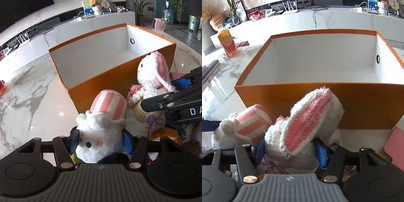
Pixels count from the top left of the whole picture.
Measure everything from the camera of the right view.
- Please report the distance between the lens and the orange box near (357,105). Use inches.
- It's 8 inches away.
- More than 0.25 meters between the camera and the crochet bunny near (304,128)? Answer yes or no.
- No
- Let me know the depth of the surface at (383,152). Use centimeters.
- Somewhere near 20 centimeters.
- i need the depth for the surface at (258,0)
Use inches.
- Roughly 63 inches.
